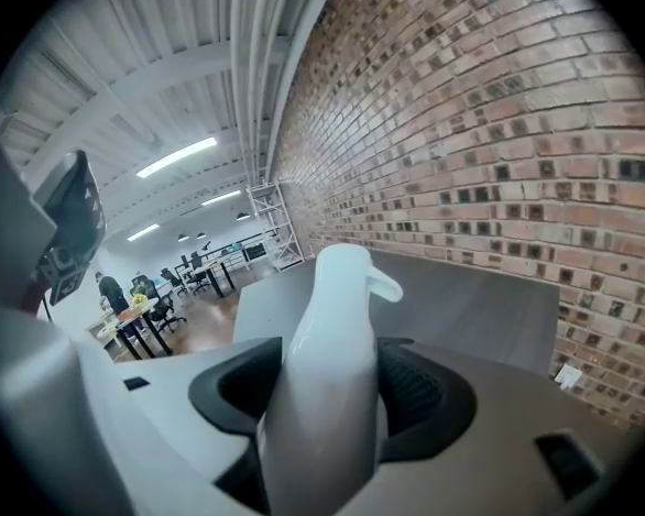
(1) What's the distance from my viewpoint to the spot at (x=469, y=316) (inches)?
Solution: Roughly 11.8 in
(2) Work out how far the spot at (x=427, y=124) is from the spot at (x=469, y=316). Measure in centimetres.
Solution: Roughly 65.9 cm
